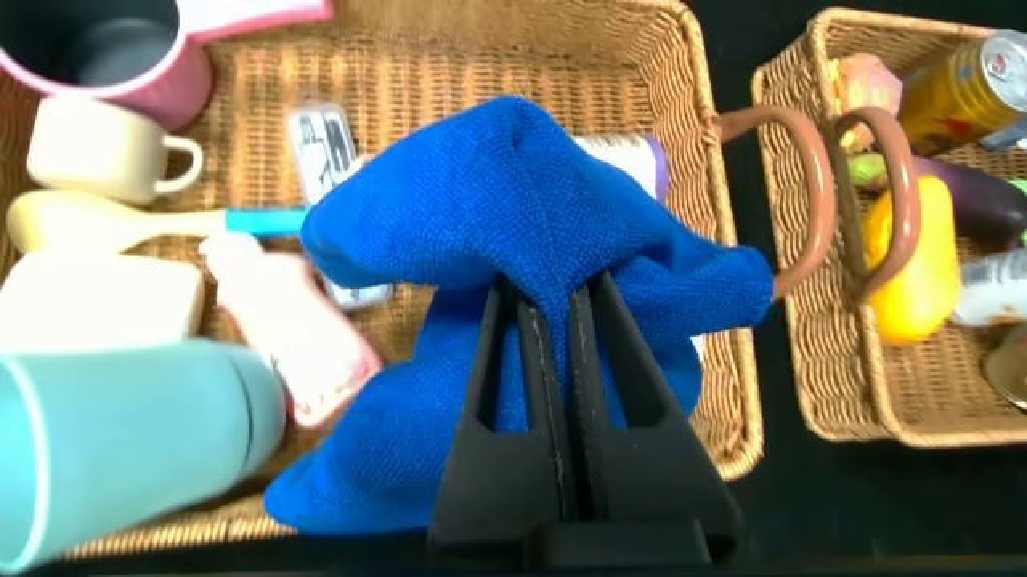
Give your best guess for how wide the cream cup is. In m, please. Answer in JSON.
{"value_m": 0.045}

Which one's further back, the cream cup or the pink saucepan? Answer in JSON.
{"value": "pink saucepan"}

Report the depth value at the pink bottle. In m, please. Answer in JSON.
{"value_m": 0.265}

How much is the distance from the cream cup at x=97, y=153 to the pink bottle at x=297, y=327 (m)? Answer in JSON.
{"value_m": 0.126}

